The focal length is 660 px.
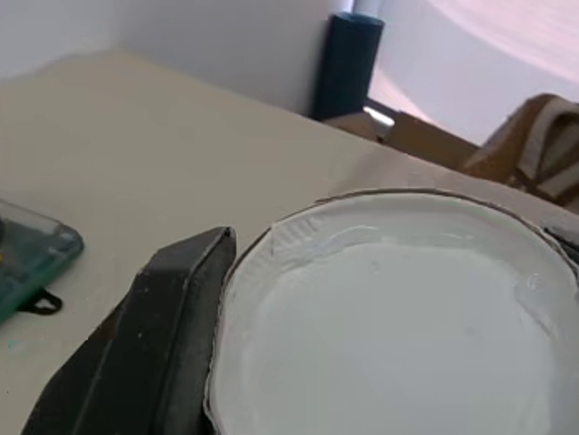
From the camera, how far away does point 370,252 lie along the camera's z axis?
90 millimetres

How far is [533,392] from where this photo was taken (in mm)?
70

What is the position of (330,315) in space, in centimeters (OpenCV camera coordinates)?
(0.5, 1.2, 8.3)

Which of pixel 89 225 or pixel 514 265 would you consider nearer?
pixel 514 265

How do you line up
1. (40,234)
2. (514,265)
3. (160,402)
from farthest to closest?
(40,234), (514,265), (160,402)

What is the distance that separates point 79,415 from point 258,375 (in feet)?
0.069

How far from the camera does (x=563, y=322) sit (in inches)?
2.98

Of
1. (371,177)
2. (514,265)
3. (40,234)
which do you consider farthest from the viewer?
(371,177)

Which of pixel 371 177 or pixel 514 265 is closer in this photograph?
pixel 514 265

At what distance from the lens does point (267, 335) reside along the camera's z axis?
0.081 m

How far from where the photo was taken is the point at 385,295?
0.277 feet

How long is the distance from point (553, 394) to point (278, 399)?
1.18 inches

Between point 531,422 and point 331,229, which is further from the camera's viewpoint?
point 331,229

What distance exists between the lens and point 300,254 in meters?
0.091

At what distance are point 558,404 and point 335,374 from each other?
0.024 m

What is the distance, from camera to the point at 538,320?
0.077 m

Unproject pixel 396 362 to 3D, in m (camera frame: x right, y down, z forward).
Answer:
(0.013, 0.017, 0.077)

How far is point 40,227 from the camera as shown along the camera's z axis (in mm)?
468

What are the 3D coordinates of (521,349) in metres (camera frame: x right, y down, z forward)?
(0.027, 0.015, 0.075)

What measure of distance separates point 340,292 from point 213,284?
1.7cm

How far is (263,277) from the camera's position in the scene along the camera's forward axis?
0.088m

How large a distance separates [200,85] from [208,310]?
31.04 inches
